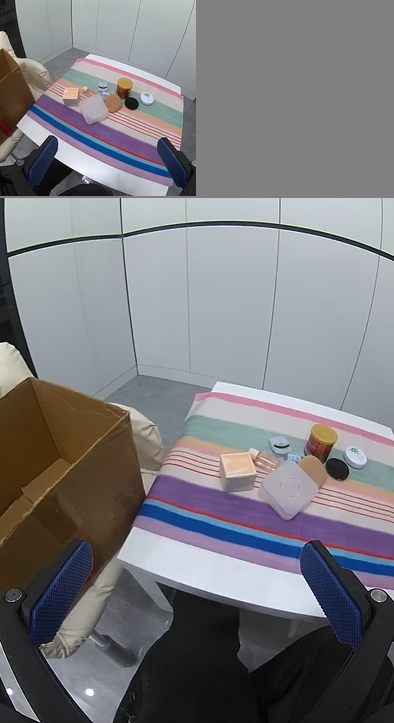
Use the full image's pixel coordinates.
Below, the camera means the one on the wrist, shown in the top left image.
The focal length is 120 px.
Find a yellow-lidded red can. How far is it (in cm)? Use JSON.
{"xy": [124, 88], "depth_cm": 41.2}
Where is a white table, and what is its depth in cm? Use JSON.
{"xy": [106, 176], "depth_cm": 27.9}
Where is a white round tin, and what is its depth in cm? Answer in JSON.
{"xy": [147, 98], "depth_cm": 44.9}
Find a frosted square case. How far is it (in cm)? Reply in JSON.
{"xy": [94, 109], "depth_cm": 37.5}
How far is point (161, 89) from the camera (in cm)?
51.3
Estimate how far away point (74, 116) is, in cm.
39.0
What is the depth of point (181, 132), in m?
0.378
